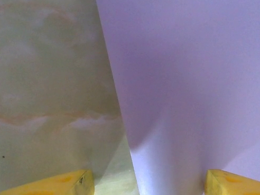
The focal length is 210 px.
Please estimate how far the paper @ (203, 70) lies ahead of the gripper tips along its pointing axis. 1.7 centimetres more.
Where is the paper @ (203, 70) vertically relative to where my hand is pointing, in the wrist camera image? You need 4.0 centimetres up.
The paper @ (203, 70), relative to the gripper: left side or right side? Right, judging by the image.
